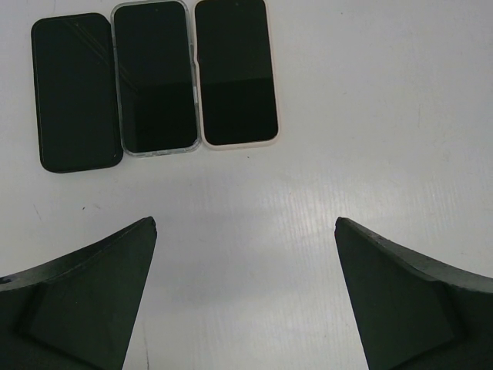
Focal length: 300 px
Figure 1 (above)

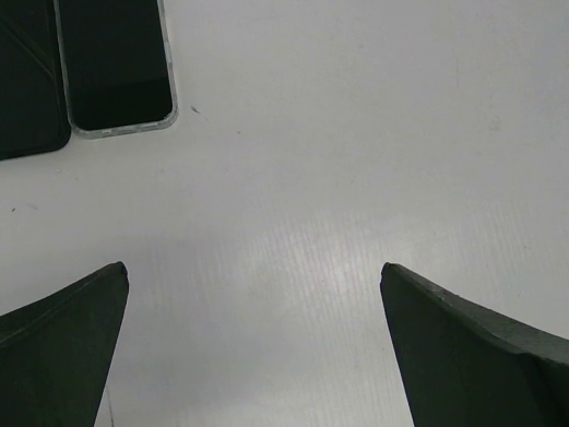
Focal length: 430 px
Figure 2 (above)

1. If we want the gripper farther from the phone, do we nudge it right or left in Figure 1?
right
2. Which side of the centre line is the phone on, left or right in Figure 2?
left
